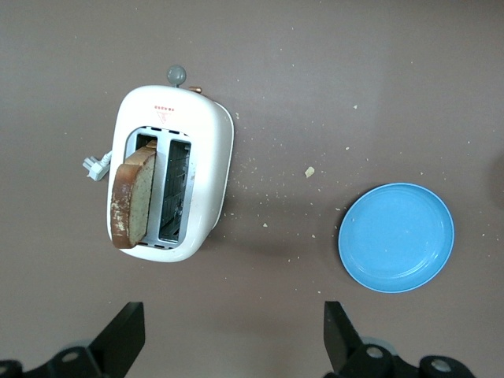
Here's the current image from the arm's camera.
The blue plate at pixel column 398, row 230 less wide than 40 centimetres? Yes.
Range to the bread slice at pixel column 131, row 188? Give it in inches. ~12.1 inches.
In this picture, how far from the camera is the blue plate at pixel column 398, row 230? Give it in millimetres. ~536 millimetres.
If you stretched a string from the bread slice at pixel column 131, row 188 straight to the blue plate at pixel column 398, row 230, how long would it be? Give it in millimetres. ~447 millimetres.
